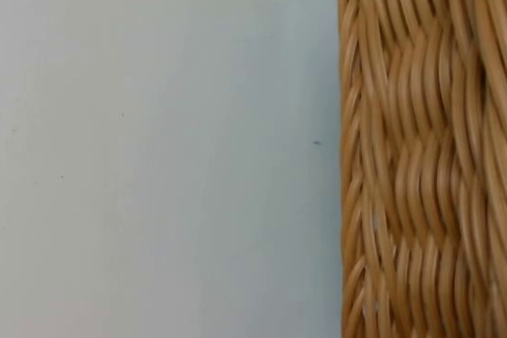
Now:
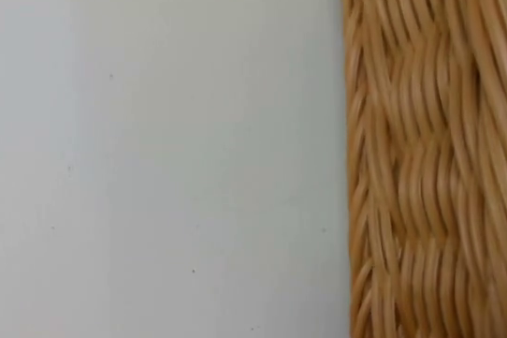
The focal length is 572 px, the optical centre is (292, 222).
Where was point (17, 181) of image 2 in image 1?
out of view
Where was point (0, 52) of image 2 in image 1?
out of view
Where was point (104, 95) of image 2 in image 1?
out of view
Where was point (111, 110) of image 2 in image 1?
out of view
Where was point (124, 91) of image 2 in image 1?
out of view
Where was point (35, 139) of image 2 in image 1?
out of view
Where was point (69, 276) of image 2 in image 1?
out of view
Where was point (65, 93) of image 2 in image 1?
out of view
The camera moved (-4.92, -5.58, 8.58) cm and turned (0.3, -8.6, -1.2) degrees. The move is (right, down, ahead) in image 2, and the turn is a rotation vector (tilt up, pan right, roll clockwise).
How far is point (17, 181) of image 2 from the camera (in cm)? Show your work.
Same point in image 1: out of view, so can't triangulate
Depth ≈ 15.8 cm
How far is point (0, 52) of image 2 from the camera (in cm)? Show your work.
Same point in image 1: out of view, so can't triangulate
Depth ≈ 16.0 cm
